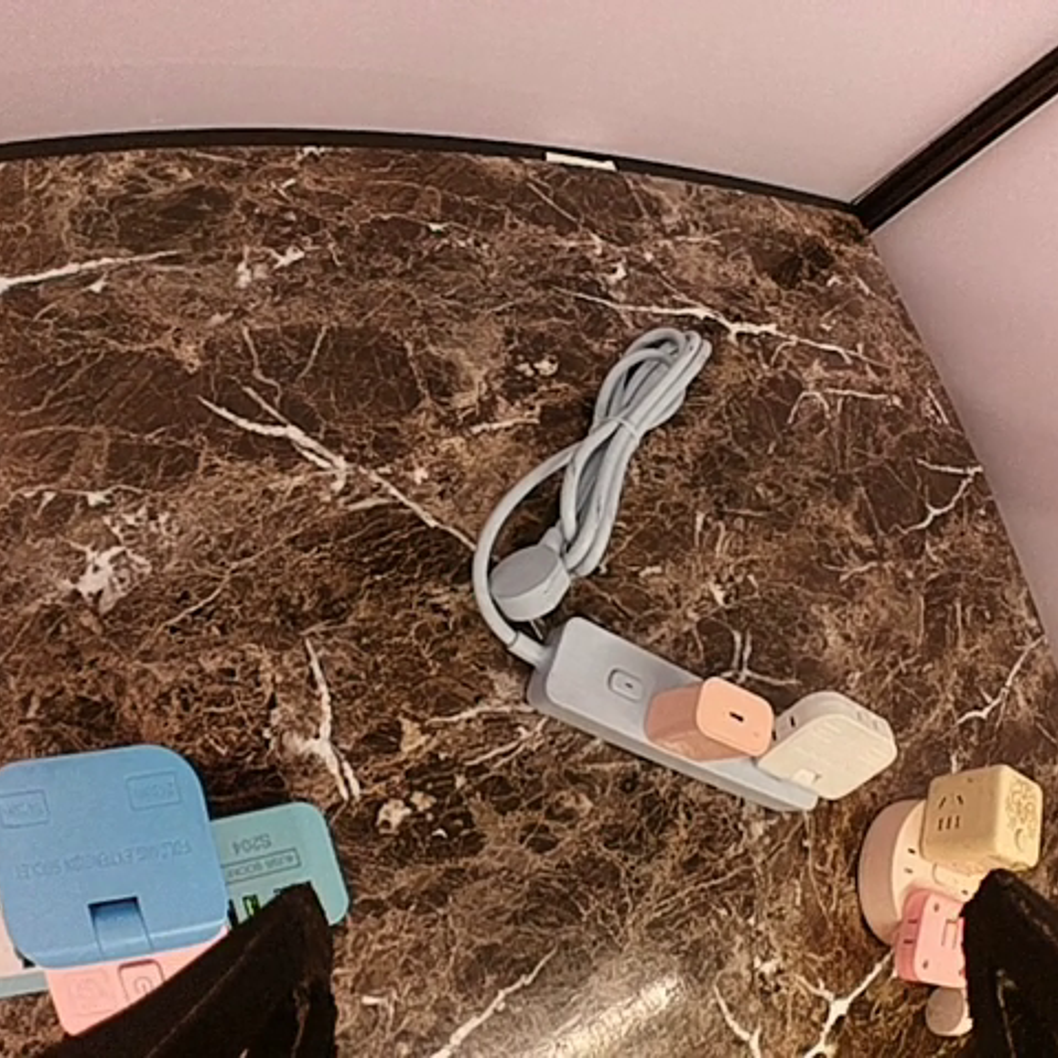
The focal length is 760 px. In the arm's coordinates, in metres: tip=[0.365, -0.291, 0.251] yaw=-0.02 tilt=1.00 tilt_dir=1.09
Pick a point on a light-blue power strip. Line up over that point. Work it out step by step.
Light-blue power strip: pixel (272, 849)
Spot straight below the gripper: (340, 875)
Error right in the picture ≈ -0.027 m
Error up in the picture ≈ 0.006 m
Picture right, in the arm's axes = (cos(yaw), sin(yaw)) = (cos(-0.02), sin(-0.02)) = (1.000, -0.020)
Picture up, in the arm's axes = (-sin(yaw), cos(yaw)) = (0.020, 1.000)
Move = error right · picture right + error up · picture up = -0.027 · (1.000, -0.020) + 0.006 · (0.020, 1.000) = (-0.027, 0.007) m
Target = tip + move = (0.365, -0.291) + (-0.027, 0.007) = (0.338, -0.284) m
Distance to move = √((-0.027)² + 0.007²) = 0.028 m
Already lined up (within 0.02 m)? 0.028 ≥ 0.02, so no
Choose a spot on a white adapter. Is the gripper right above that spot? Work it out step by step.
White adapter: pixel (832, 748)
Spot straight below the gripper: (340, 875)
Error right in the picture ≈ 0.226 m
Error up in the picture ≈ 0.062 m
Picture right, in the arm's axes = (cos(yaw), sin(yaw)) = (cos(-0.02), sin(-0.02)) = (1.000, -0.020)
Picture up, in the arm's axes = (-sin(yaw), cos(yaw)) = (0.020, 1.000)
Move = error right · picture right + error up · picture up = 0.226 · (1.000, -0.020) + 0.062 · (0.020, 1.000) = (0.227, 0.057) m
Target = tip + move = (0.365, -0.291) + (0.227, 0.057) = (0.592, -0.234) m
Distance to move = √(0.227² + 0.057²) = 0.234 m
Lined up (within 0.02 m)? 0.234 ≥ 0.02, so no
